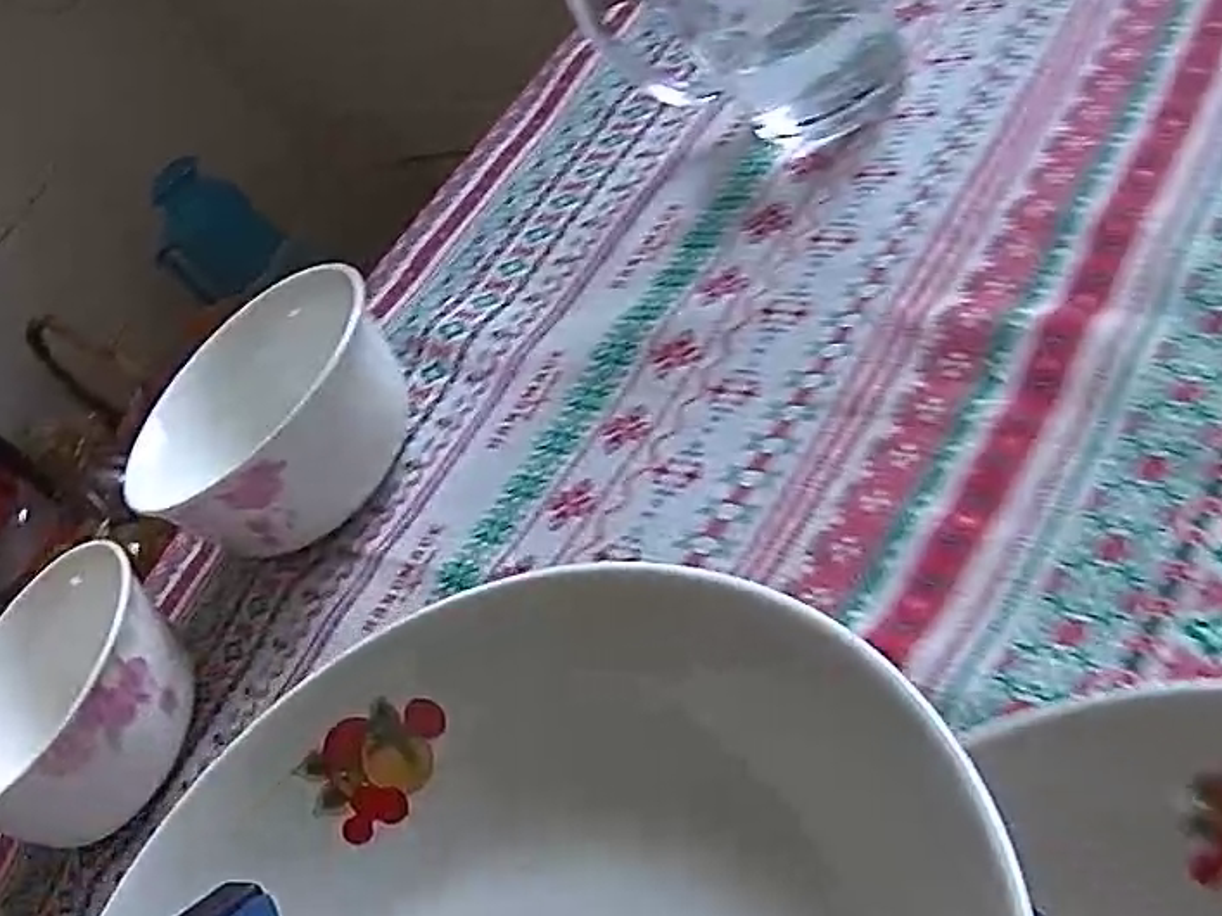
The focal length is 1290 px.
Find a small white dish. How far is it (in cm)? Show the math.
Position in the image: (268, 479)
Opposite edges: (180, 526), (379, 327)
Apparent size = sqrt((379 - 180)^2 + (526 - 327)^2) = 281 px
Actual size ≈ 9.2 cm
Distance = focal length * actual size / apparent size = 1290 * 9.2 / 281 = 42.2 cm
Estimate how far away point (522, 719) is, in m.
0.19
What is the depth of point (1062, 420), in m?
0.28
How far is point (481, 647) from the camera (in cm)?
18.7
